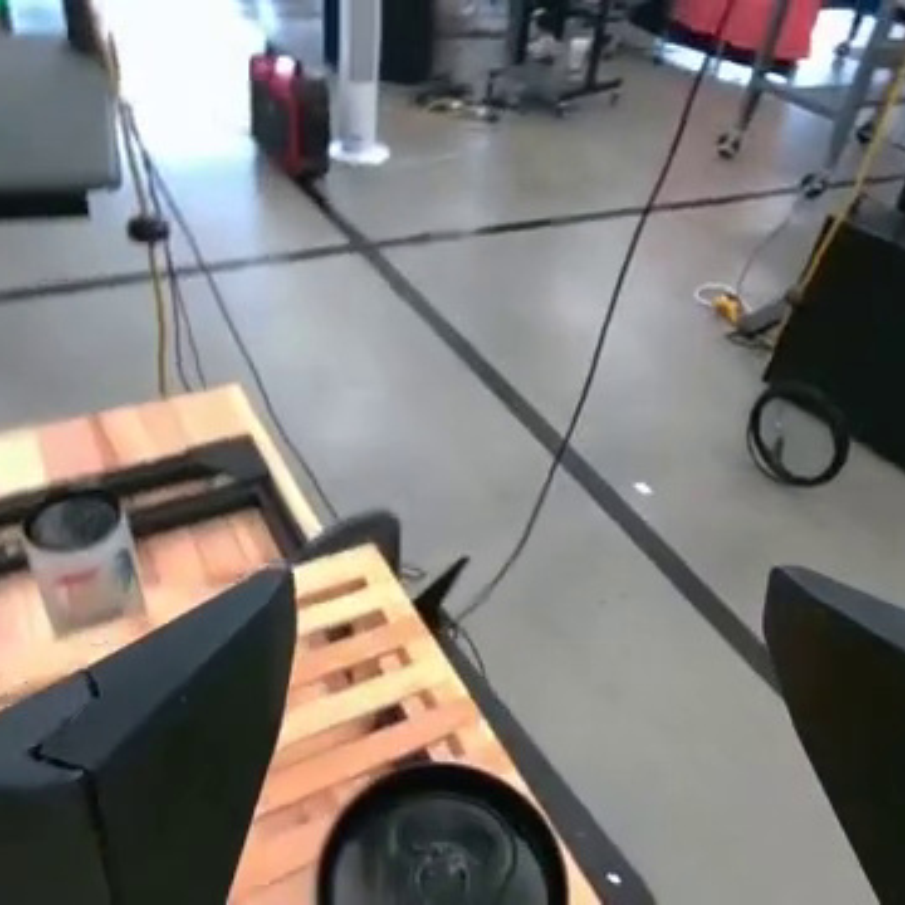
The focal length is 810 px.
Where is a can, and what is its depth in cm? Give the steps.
Location: (76, 526)
Edges: (30, 571), (132, 543)
Apparent size = √((132 - 30)² + (571 - 543)²) = 106 px
Actual size ≈ 5.7 cm
Depth = focal length × actual size / apparent size = 810 × 5.7 / 106 = 43.6 cm
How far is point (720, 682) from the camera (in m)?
1.66
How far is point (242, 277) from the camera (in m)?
2.76
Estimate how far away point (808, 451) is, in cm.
230.0
